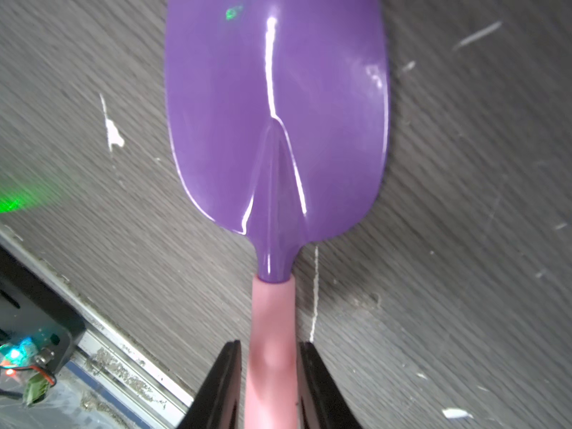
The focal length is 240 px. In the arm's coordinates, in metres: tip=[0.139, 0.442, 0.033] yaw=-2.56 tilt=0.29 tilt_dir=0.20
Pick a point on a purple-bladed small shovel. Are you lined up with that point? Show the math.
Purple-bladed small shovel: at (277, 111)
Where the gripper would land: (274, 353)
Error right in the picture ≈ -0.002 m
Error up in the picture ≈ 0.083 m
Picture right, in the arm's axes = (cos(yaw), sin(yaw)) = (cos(-2.56), sin(-2.56)) = (-0.836, -0.549)
Picture up, in the arm's axes = (-sin(yaw), cos(yaw)) = (0.549, -0.836)
Move = error right × picture right + error up × picture up = -0.002 × (-0.836, -0.549) + 0.083 × (0.549, -0.836) = (0.047, -0.068) m
Target = tip + move = (0.139, 0.442) + (0.047, -0.068) = (0.186, 0.374) m
Distance to move = √(0.047² + (-0.068)²) = 0.083 m
Lined up (within 0.02 m)? 0.083 ≥ 0.02, so no
